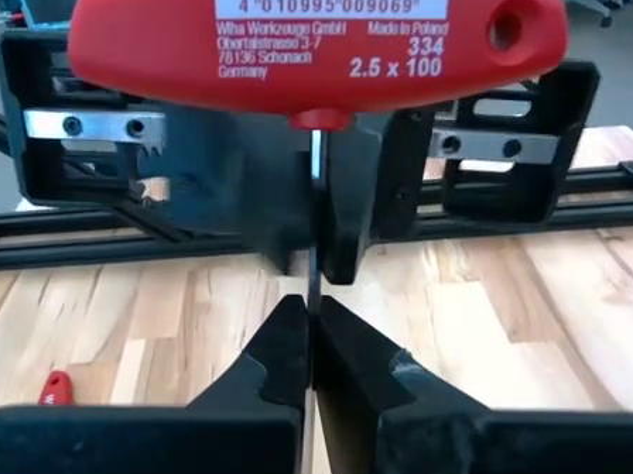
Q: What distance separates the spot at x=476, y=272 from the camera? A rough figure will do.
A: 17 in
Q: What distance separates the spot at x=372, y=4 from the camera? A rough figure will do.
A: 3 in
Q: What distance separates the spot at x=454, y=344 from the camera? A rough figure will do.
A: 14 in
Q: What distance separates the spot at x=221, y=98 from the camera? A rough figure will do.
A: 3 in
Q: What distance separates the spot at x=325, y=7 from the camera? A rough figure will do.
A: 3 in
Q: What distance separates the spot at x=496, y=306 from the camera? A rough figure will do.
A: 16 in
